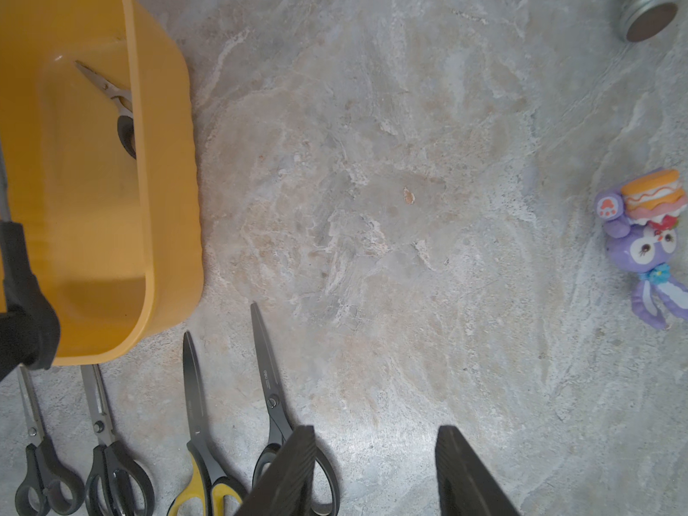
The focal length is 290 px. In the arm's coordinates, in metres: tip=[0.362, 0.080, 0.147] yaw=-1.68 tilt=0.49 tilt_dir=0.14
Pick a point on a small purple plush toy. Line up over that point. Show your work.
Small purple plush toy: at (640, 248)
Going straight down, the gripper lands at: (398, 343)
Error right in the picture ≈ 0.154 m
Error up in the picture ≈ 0.068 m
Picture right, in the arm's axes = (cos(yaw), sin(yaw)) = (cos(-1.68), sin(-1.68)) = (-0.109, -0.994)
Picture up, in the arm's axes = (-sin(yaw), cos(yaw)) = (0.994, -0.109)
Move = error right × picture right + error up × picture up = 0.154 × (-0.109, -0.994) + 0.068 × (0.994, -0.109) = (0.051, -0.160) m
Target = tip + move = (0.362, 0.080) + (0.051, -0.160) = (0.413, -0.080) m
Length of the move = √(0.051² + (-0.160)²) = 0.168 m
Already lined up (within 0.02 m)? 0.168 ≥ 0.02, so no
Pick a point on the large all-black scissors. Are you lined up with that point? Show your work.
Large all-black scissors: at (271, 379)
Going straight down, the gripper lands at: (398, 343)
Error right in the picture ≈ -0.104 m
Error up in the picture ≈ -0.030 m
Picture right, in the arm's axes = (cos(yaw), sin(yaw)) = (cos(-1.68), sin(-1.68)) = (-0.109, -0.994)
Picture up, in the arm's axes = (-sin(yaw), cos(yaw)) = (0.994, -0.109)
Move = error right × picture right + error up × picture up = -0.104 × (-0.109, -0.994) + (-0.030) × (0.994, -0.109) = (-0.018, 0.107) m
Target = tip + move = (0.362, 0.080) + (-0.018, 0.107) = (0.344, 0.187) m
Length of the move = √((-0.018)² + 0.107²) = 0.109 m
Lined up (within 0.02 m)? 0.109 ≥ 0.02, so no
